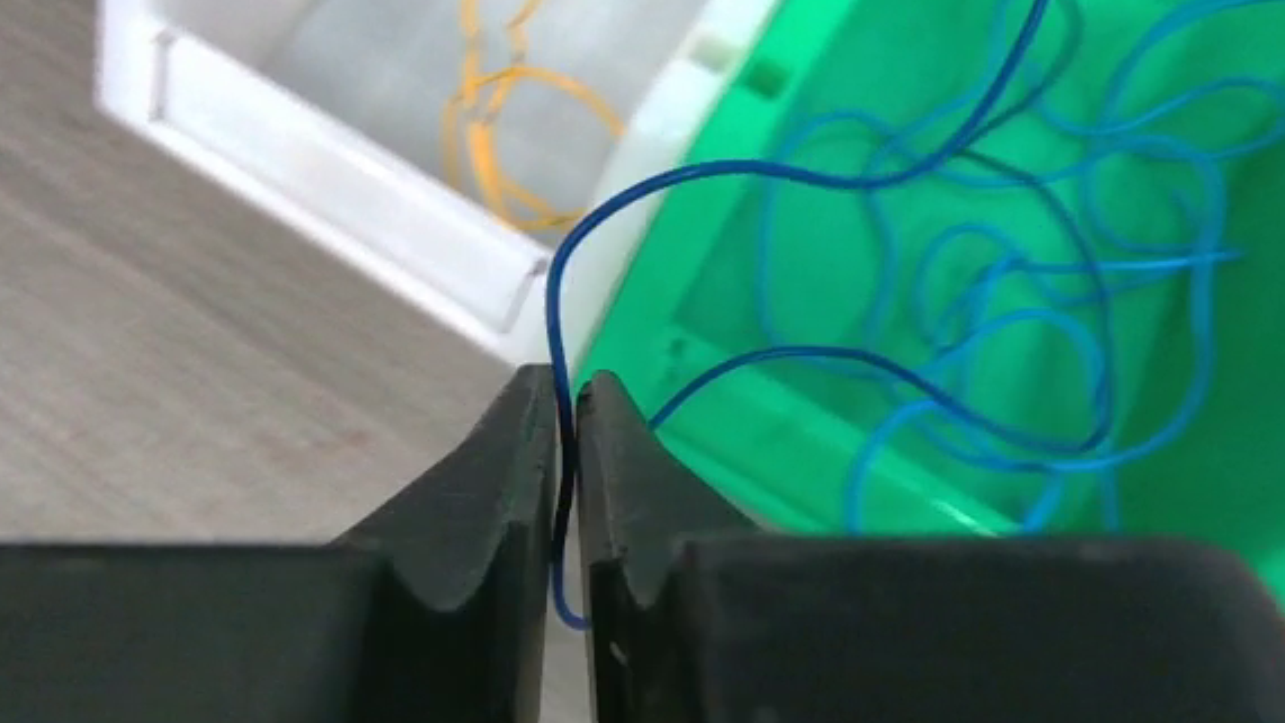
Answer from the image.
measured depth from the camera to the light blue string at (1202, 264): 9 inches
